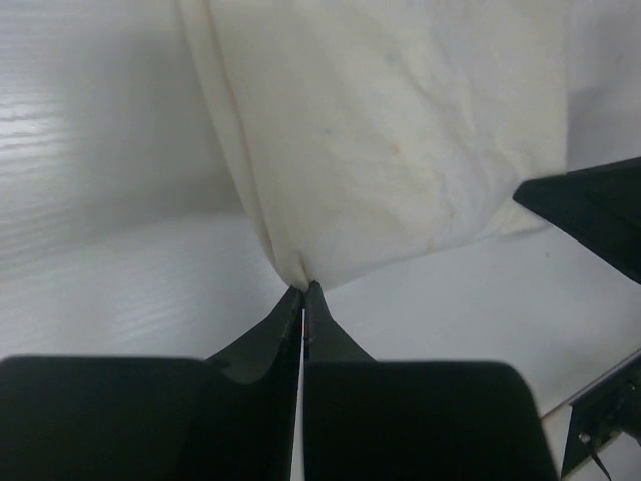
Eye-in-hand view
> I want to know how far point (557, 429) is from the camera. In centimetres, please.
42.2 centimeters
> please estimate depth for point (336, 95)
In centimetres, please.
18.1 centimeters
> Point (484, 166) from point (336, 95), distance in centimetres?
9.5 centimeters
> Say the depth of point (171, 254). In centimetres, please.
18.1 centimeters
